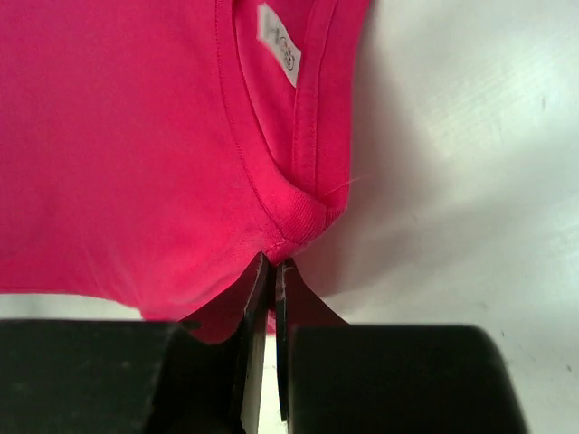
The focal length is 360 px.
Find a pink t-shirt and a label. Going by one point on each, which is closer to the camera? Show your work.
Pink t-shirt: at (166, 153), depth ≈ 27.2 cm
Label: at (272, 33), depth ≈ 18.2 cm
Depths: 18.2 < 27.2
Answer: label
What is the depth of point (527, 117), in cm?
18.7
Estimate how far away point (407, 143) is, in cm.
22.3
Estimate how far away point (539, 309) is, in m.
0.201
